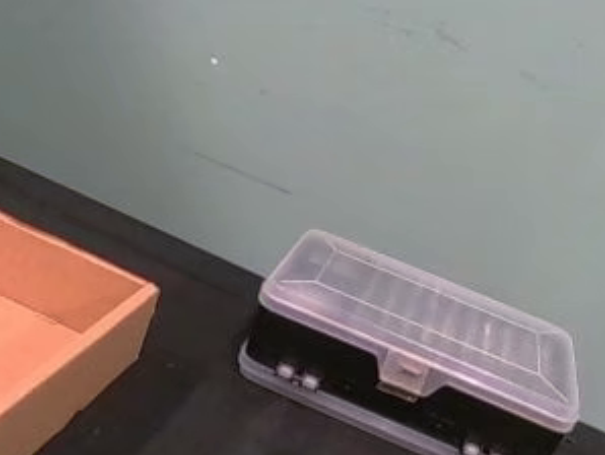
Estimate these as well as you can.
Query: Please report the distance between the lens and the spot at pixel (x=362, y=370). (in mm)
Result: Around 365 millimeters.
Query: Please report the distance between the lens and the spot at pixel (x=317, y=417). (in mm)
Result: Around 372 millimeters.
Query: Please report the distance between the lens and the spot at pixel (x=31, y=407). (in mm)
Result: Around 270 millimeters.
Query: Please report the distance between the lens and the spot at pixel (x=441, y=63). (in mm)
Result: Around 675 millimeters.
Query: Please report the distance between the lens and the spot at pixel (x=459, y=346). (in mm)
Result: Around 371 millimeters.
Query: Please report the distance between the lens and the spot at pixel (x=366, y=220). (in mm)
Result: Around 736 millimeters.
